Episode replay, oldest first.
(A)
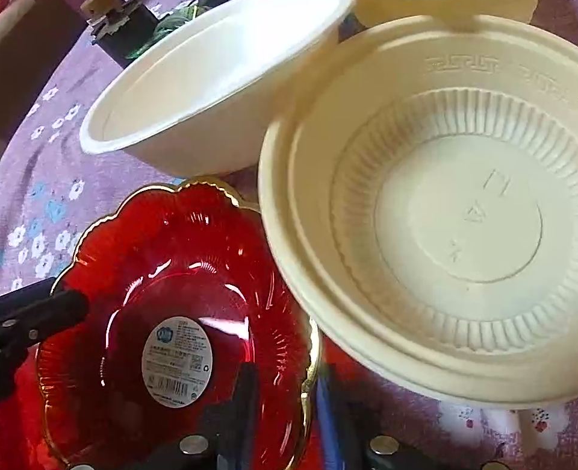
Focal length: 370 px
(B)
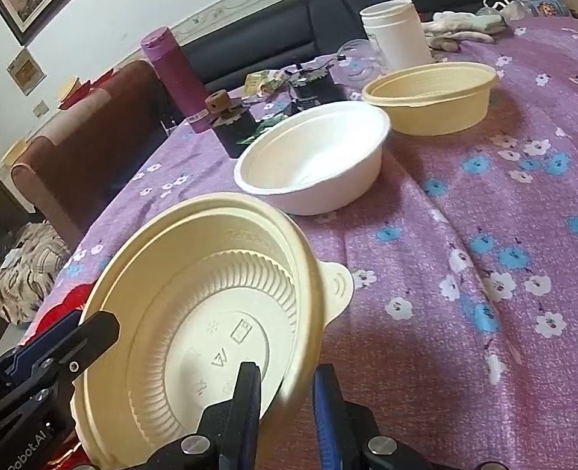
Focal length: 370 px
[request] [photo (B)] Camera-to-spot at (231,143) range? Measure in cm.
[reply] I'd estimate 50.1 cm.
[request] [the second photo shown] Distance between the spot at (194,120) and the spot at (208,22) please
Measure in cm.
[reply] Straight line: 134.2 cm.
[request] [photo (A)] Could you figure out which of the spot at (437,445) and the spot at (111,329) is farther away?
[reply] The spot at (111,329) is deeper.
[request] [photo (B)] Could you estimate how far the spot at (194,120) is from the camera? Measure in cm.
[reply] Approximately 67.9 cm.
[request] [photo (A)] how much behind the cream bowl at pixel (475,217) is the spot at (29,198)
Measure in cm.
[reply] 17.3 cm more distance.
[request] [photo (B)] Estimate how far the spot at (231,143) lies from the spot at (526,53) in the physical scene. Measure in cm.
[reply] I get 44.9 cm.
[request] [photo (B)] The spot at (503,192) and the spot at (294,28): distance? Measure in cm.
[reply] They're about 143.0 cm apart.
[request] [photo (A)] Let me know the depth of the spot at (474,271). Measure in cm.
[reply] About 12.7 cm.
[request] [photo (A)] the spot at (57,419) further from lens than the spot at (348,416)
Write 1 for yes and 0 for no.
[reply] 1
